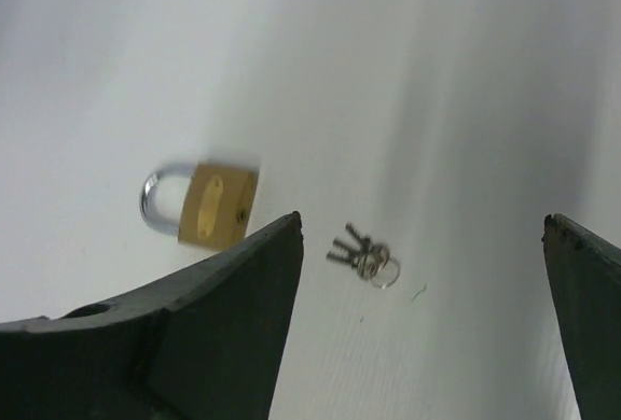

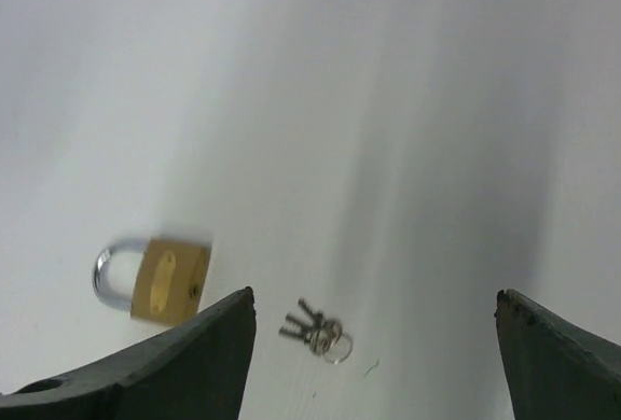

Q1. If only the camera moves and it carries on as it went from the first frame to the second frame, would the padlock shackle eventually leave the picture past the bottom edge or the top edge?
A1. the bottom edge

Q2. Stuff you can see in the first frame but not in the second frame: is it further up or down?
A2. down

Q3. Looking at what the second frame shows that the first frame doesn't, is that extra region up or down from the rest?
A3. up

